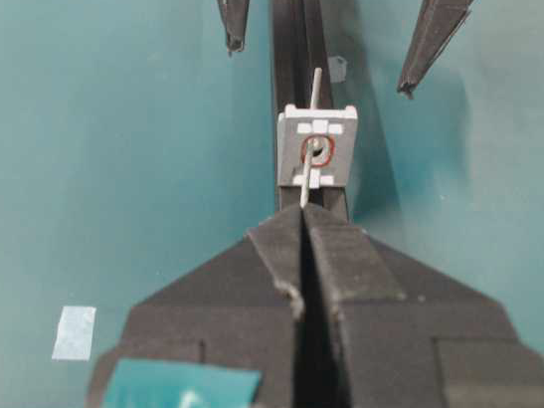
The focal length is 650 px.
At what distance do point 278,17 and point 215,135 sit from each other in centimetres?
5.0

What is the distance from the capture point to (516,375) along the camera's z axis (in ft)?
0.24

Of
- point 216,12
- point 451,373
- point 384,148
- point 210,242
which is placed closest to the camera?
point 451,373

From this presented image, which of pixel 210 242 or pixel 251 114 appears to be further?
pixel 251 114

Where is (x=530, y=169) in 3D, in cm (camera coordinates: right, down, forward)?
(10.0, -1.3, 24.8)

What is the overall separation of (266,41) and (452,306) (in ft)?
0.73

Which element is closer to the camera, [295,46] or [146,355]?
[146,355]

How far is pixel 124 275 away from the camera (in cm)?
20.7

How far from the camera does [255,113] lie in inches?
10.17

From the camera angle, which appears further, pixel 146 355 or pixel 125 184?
pixel 125 184

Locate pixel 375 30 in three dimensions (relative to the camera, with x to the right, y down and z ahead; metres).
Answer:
(0.048, -0.081, 0.301)

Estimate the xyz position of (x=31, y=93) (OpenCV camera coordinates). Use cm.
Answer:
(-9.6, -4.4, 25.9)

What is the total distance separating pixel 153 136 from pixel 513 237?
0.14 meters

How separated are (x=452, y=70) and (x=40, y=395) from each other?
0.690 feet

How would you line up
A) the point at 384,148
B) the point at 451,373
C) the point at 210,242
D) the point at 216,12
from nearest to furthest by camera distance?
the point at 451,373 < the point at 210,242 < the point at 384,148 < the point at 216,12

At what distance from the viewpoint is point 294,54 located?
22.6 centimetres

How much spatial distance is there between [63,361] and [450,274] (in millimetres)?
124

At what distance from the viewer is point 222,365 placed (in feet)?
0.24

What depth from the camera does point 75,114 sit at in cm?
25.2

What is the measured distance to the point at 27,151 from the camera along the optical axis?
23.9cm

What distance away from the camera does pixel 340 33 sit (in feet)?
0.98

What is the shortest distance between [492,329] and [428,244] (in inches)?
5.69

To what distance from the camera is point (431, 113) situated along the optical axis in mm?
265
